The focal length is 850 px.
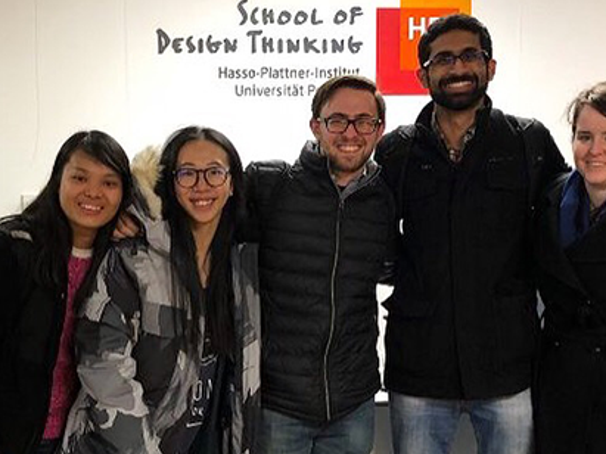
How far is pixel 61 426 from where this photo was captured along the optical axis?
1886 millimetres

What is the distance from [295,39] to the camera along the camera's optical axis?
4403 millimetres

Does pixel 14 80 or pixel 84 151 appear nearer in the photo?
pixel 84 151

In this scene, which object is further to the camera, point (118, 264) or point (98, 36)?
point (98, 36)

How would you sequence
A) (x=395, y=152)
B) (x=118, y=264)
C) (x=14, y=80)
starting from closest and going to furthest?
(x=118, y=264), (x=395, y=152), (x=14, y=80)

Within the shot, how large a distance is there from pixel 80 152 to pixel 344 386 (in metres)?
0.82

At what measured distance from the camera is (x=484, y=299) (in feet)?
6.74

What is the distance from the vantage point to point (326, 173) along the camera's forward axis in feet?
6.71

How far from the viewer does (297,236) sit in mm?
2006

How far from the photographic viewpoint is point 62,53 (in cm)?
421

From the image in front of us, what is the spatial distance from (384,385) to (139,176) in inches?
32.4

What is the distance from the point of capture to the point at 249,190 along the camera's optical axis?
81.3 inches

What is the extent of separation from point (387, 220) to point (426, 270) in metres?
0.16

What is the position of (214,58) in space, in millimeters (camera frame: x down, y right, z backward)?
(-866, -454, -4370)

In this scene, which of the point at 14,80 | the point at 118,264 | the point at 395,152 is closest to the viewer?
the point at 118,264

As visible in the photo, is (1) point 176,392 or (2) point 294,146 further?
(2) point 294,146

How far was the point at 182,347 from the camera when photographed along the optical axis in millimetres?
1840

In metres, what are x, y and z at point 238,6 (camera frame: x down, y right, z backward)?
(-1.12, -0.33, -4.35)

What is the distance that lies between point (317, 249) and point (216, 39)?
261 cm

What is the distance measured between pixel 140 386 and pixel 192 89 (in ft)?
9.09

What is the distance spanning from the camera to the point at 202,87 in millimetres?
4371

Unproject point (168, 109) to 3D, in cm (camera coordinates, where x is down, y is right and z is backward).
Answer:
(-60, -69, -435)

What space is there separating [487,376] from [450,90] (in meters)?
0.72
